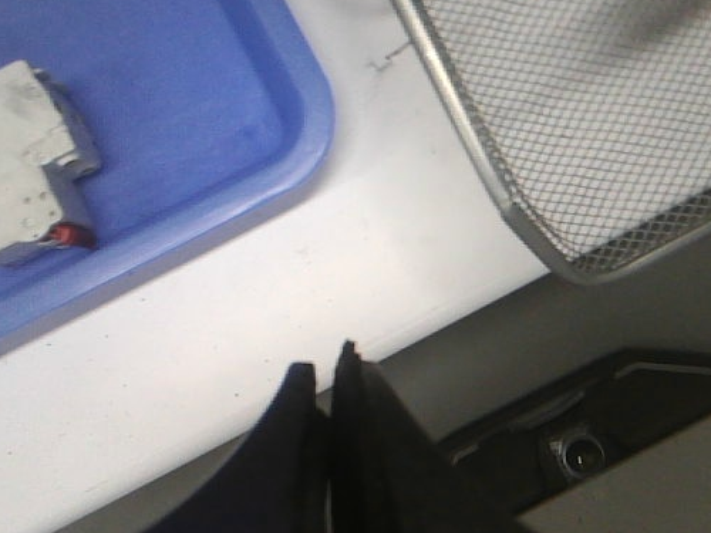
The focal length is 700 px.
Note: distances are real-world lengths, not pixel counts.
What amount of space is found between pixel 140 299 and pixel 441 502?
0.819 ft

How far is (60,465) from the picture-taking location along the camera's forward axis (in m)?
0.295

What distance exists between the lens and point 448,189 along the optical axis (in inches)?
12.20

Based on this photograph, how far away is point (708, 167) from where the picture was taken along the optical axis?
1.014 ft

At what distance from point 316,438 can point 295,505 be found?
3.0cm

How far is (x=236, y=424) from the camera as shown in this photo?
0.299 m

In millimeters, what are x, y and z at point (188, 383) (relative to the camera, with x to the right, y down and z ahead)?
(-72, 50, 300)

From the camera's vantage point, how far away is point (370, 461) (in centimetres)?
8.6

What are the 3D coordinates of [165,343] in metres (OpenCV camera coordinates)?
(-0.082, 0.033, 0.302)

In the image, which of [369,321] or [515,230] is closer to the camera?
[515,230]

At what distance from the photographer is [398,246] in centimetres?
30.8

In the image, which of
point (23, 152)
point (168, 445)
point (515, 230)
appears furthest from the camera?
point (168, 445)

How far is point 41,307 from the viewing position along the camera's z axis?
276mm

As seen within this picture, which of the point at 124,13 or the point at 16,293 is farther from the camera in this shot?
the point at 124,13

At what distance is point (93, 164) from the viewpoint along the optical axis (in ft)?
0.960

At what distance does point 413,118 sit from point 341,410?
220 millimetres

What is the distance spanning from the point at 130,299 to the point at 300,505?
244 millimetres

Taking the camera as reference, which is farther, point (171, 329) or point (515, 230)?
point (171, 329)

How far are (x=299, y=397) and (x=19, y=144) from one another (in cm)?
21.5

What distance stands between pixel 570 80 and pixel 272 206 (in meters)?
0.143

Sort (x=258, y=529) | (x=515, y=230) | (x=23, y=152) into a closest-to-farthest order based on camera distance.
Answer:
(x=258, y=529), (x=515, y=230), (x=23, y=152)

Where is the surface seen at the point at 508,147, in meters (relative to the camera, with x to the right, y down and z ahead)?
(0.067, -0.053, 0.309)

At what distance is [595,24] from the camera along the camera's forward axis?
1.022 feet
